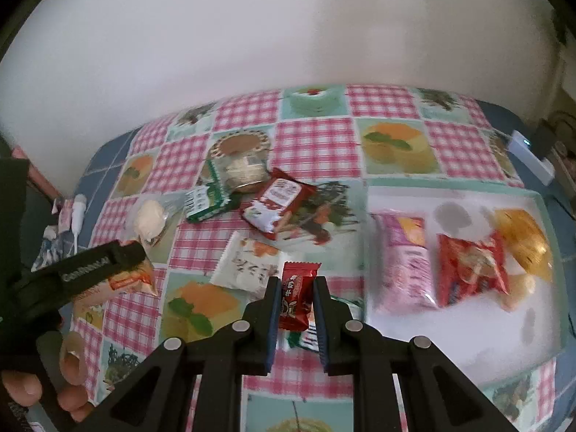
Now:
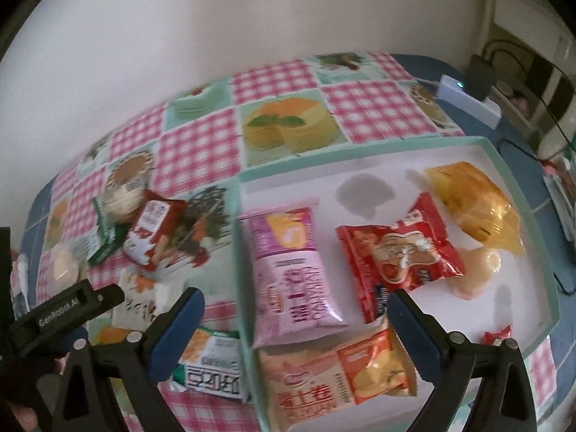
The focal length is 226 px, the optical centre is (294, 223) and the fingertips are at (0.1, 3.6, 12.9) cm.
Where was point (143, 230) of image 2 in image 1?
[271, 202]
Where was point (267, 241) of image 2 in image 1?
[400, 235]
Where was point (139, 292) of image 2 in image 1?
[258, 256]
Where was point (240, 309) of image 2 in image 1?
[366, 282]
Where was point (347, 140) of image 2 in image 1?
[442, 172]
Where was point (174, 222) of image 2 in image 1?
[299, 203]
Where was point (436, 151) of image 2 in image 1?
[504, 197]
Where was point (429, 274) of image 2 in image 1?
[488, 284]
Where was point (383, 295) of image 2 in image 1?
[456, 290]
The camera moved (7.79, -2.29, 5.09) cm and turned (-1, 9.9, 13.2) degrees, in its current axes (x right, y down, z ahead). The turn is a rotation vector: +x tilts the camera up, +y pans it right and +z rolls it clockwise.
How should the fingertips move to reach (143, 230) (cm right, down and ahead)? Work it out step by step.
In image 1: (271, 202)
Lens distortion: too large to triangulate
Depth by eye ≈ 18.7 cm
Right of the camera ≈ -14.9 cm
Down from the camera ≈ 0.7 cm
Offset = (right, down, depth) − fingertips = (-14.9, 0.7, 18.7) − (0.1, 3.6, 12.9) = (-15.0, -2.9, 5.8) cm
Would closing now pinch that exact spot? no
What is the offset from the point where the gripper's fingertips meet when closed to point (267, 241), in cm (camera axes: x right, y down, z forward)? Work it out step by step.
In image 1: (400, 235)
Lens distortion: too large to triangulate
Depth by eye ≈ 14.9 cm
Right of the camera = (x − centre x) × depth / focal length = (267 − 294) × 14.9 / 226 = -1.8 cm
Down from the camera = (y − centre y) × depth / focal length = (241 − 223) × 14.9 / 226 = 1.2 cm
Offset = (right, down, depth) − fingertips = (-1.8, 1.2, 14.9) − (0.1, 3.6, 12.9) = (-1.9, -2.4, 2.0) cm
Would closing now pinch that exact spot? no
